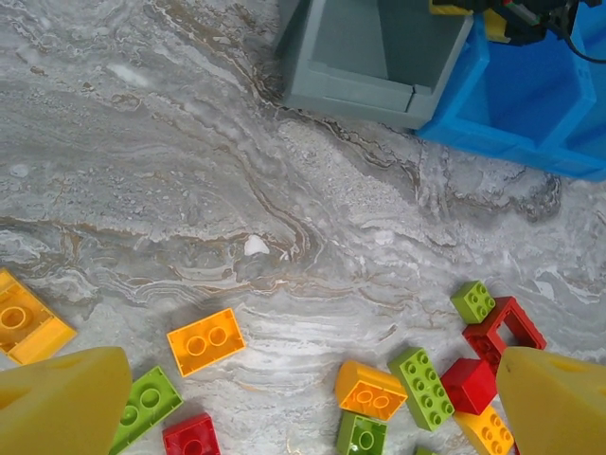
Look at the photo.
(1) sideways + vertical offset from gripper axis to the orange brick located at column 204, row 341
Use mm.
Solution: 75 mm to the left / 114 mm down
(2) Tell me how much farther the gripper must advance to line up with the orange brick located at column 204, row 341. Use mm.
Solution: 132 mm
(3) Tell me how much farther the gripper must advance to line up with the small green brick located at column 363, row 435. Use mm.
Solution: 128 mm
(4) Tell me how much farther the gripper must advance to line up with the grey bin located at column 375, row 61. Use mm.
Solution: 393 mm
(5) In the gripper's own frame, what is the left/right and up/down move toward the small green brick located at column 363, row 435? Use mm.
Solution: 42 mm to the right / 207 mm down
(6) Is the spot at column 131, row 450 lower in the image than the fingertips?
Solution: yes
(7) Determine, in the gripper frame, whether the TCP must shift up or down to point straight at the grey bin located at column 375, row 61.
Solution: up
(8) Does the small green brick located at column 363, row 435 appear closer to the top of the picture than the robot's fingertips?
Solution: no
